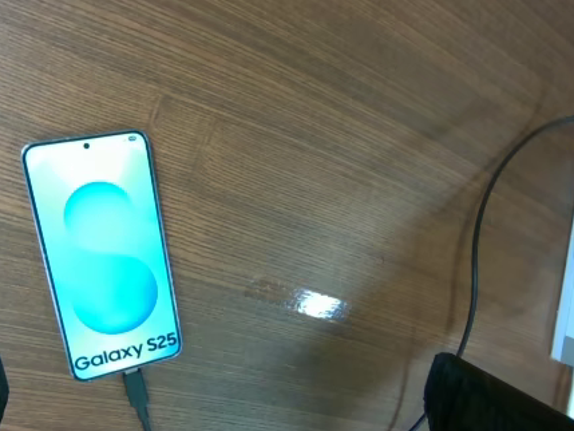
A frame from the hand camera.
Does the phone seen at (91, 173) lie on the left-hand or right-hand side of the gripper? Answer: I'd say left.
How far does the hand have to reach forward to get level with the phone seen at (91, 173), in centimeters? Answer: It's 16.3 centimeters.
